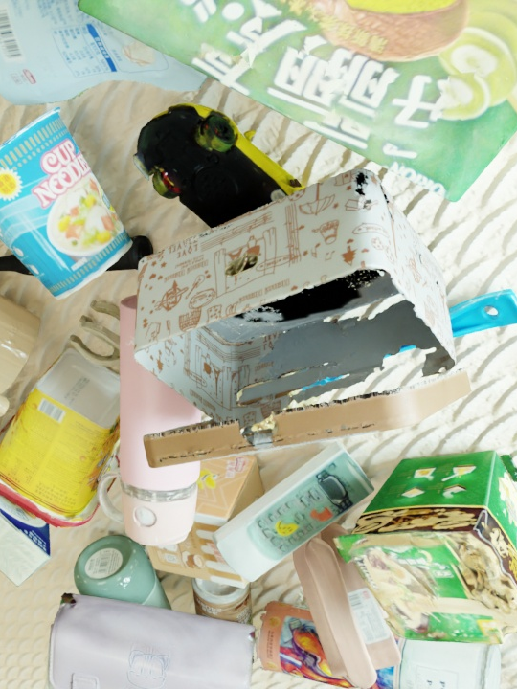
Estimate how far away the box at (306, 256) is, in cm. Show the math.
Edges: (134, 354), (443, 275)
Physical size parallel to the image plane ≈ 20.1 cm
Size in the image = √((443 − 134)² + (354 − 275)²) = 319 px
Focal length ≈ 880 px
Distance from the camera = focal length × physical size ÷ size in the image = 880 × 20.1 ÷ 319 = 55.4 cm
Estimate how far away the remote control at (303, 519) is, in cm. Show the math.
Edges: (226, 563), (358, 464)
Physical size parallel to the image plane ≈ 13.6 cm
Size in the image = √((358 − 226)² + (563 − 464)²) = 165 px
Distance from the camera = focal length × physical size ÷ size in the image = 880 × 13.6 ÷ 165 = 72.5 cm
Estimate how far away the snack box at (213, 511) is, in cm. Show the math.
Edges: (219, 458), (195, 579)
Physical size parallel to the image plane ≈ 11.2 cm
Size in the image = √((219 − 195)² + (579 − 458)²) = 123 px
Distance from the camera = focal length × physical size ÷ size in the image = 880 × 11.2 ÷ 123 = 80.1 cm
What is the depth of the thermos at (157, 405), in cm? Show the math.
Edges: (133, 295), (172, 545)
Physical size parallel to the image plane ≈ 20.2 cm
Size in the image = √((172 − 133)² + (545 − 295)²) = 253 px
Distance from the camera = focal length × physical size ÷ size in the image = 880 × 20.2 ÷ 253 = 70.3 cm
